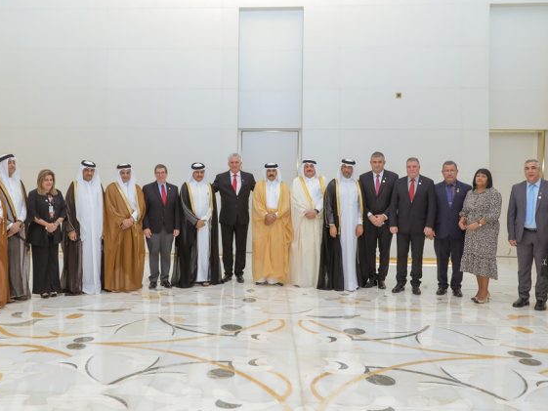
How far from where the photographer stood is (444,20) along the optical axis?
861cm

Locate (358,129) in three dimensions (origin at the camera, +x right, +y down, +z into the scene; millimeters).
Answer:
(1413, -1282, 8687)

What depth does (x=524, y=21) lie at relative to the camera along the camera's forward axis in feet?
28.6

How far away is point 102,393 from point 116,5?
7.69 metres

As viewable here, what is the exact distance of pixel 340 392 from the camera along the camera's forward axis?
267 centimetres

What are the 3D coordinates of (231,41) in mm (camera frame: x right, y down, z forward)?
(-726, -2755, 8626)

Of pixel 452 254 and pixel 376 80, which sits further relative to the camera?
pixel 376 80

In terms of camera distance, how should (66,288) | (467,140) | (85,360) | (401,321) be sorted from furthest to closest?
(467,140) → (66,288) → (401,321) → (85,360)

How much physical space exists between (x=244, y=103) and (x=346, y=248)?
3914 millimetres

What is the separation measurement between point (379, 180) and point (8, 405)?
4.60 meters

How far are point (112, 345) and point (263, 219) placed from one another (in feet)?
9.84

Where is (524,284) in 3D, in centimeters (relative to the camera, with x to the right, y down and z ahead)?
(243, 77, 502)

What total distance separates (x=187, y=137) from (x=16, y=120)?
2968 mm

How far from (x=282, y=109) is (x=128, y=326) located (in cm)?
567

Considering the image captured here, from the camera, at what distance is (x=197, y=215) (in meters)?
6.09

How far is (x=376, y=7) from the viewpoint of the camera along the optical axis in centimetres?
865

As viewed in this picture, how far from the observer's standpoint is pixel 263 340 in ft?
11.9

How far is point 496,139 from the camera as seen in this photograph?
29.2 ft

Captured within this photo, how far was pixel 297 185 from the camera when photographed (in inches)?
244

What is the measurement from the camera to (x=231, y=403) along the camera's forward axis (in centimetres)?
249

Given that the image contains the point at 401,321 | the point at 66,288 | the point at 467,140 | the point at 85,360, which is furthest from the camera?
the point at 467,140

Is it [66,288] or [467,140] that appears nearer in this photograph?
[66,288]

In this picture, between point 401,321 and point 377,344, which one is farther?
point 401,321
